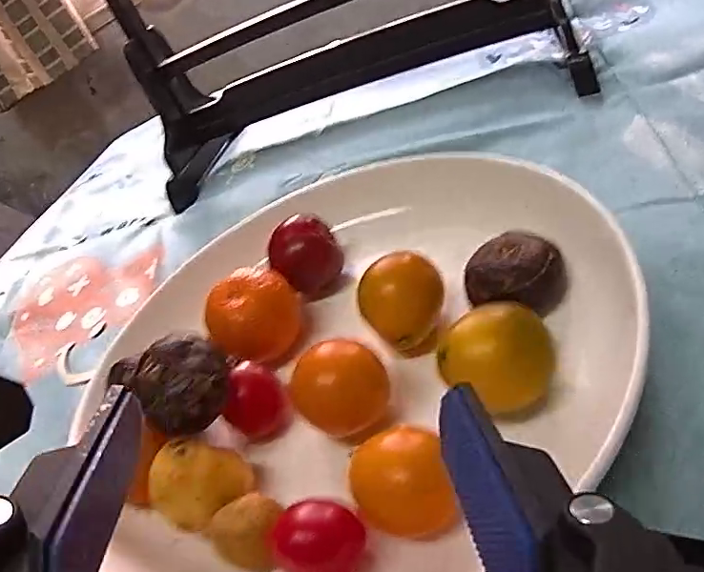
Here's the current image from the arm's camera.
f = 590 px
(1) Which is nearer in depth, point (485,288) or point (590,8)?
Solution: point (485,288)
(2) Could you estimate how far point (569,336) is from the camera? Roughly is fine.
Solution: 22 cm
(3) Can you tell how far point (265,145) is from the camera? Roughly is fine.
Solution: 50 cm
